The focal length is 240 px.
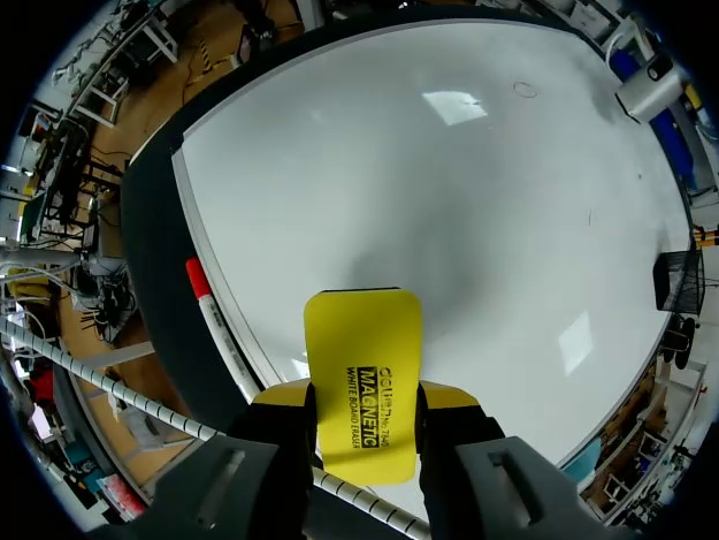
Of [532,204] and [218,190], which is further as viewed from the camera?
[218,190]

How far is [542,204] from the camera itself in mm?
165

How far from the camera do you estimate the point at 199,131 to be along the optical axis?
0.636ft

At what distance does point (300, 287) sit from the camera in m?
0.176

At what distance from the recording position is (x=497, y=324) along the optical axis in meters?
0.164

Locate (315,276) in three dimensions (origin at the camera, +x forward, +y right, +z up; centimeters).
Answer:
(17.5, -3.2, -0.5)

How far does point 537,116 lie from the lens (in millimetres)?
168

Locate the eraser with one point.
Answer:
(364,364)

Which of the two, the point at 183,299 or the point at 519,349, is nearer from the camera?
the point at 519,349

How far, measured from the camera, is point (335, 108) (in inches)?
7.18

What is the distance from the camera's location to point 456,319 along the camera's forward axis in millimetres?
167

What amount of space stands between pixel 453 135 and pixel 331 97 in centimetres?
11.6

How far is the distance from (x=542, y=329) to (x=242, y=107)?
35.9cm

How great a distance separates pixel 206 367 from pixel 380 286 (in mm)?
176

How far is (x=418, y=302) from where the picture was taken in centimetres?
9.3

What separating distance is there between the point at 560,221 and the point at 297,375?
0.267 metres

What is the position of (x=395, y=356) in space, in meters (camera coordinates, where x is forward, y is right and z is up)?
(0.090, 0.014, -0.034)

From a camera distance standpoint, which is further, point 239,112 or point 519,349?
point 239,112
